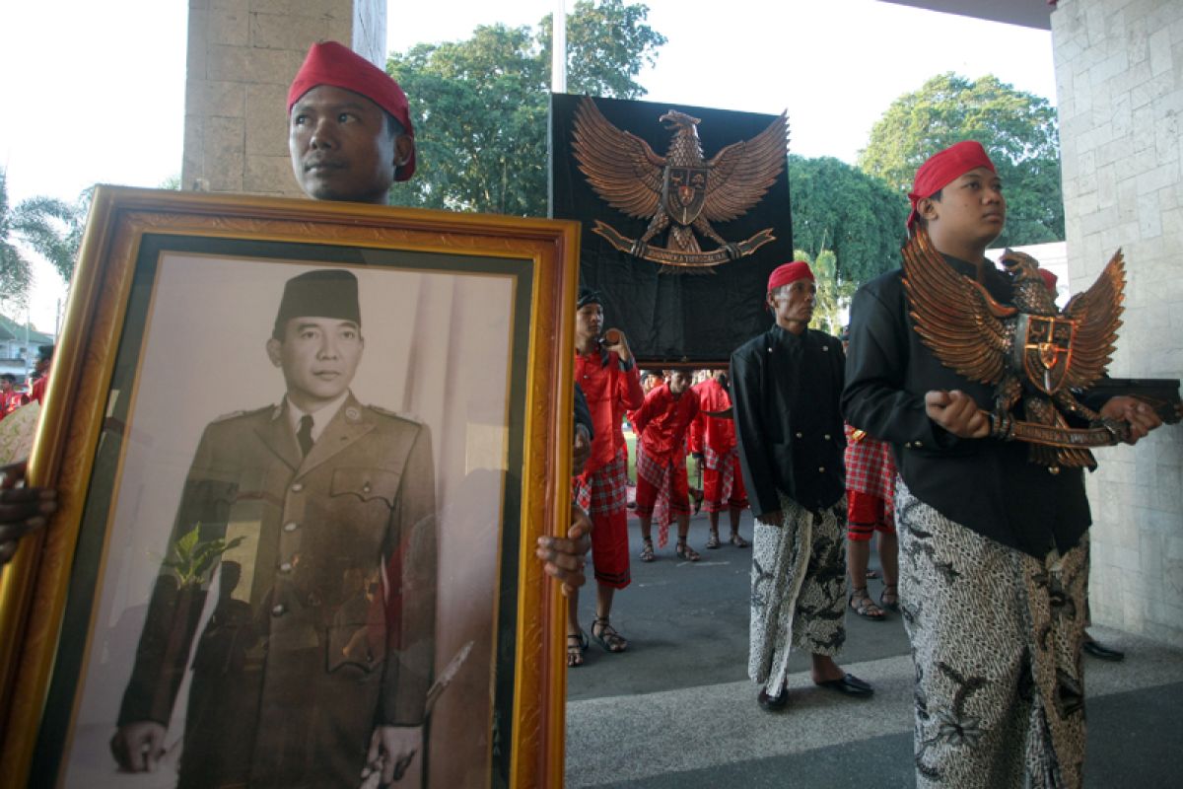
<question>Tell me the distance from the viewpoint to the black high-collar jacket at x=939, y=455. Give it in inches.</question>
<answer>66.6 inches</answer>
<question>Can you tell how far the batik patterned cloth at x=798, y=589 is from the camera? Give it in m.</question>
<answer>2.680 metres</answer>
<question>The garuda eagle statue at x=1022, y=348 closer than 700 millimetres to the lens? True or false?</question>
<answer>false</answer>
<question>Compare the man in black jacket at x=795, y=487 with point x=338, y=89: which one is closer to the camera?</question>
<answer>point x=338, y=89</answer>
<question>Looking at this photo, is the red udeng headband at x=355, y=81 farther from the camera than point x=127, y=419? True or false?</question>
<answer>true</answer>
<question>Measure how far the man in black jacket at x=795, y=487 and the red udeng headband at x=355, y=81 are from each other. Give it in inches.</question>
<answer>73.5 inches</answer>
